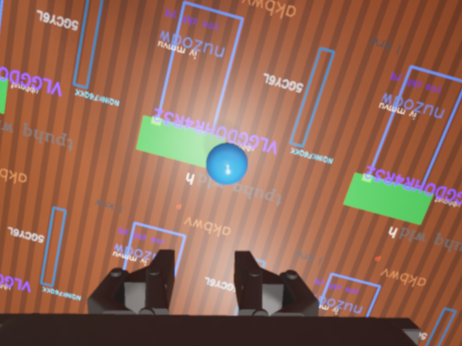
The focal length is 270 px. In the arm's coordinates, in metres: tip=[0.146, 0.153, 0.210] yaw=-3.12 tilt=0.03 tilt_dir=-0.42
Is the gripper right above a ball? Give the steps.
Ball: at (227, 164)
Where the gripper would land: (209, 192)
Error right in the picture ≈ 0.016 m
Error up in the picture ≈ 0.038 m
Picture right, in the arm's axes = (cos(yaw), sin(yaw)) = (cos(-3.12), sin(-3.12)) = (-1.000, -0.022)
Picture up, in the arm's axes = (-sin(yaw), cos(yaw)) = (0.022, -1.000)
Move = error right * picture right + error up * picture up = 0.016 * (-1.000, -0.022) + 0.038 * (0.022, -1.000) = (-0.015, -0.038) m
Goal = tip + move = (0.146, 0.153) + (-0.015, -0.038) = (0.131, 0.115) m
Length of the move = sqrt((-0.015)^2 + (-0.038)^2) = 0.041 m
Lined up (within 0.02 m)? 0.041 >= 0.02, so no
